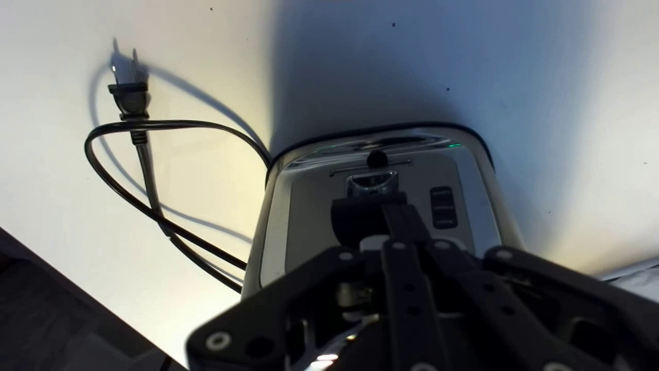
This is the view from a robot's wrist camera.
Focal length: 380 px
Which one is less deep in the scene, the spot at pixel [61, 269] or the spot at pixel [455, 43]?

The spot at pixel [455, 43]

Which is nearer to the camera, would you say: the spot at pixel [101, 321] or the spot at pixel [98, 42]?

The spot at pixel [98, 42]

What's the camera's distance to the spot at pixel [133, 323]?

45.0 centimetres

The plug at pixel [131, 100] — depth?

28.3 centimetres

